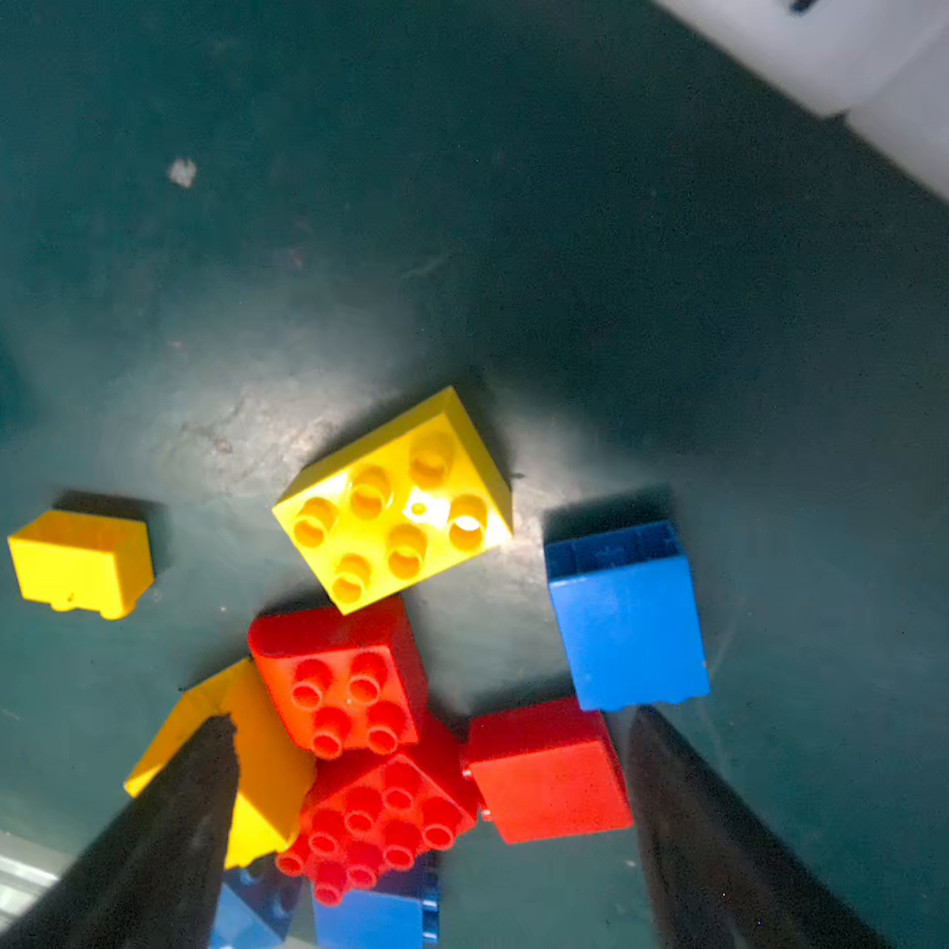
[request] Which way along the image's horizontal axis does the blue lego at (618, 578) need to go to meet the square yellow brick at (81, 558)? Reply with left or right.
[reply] Left.
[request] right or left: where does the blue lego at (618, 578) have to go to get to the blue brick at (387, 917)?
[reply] Left.
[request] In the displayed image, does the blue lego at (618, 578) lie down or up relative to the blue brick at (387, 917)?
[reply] Up.
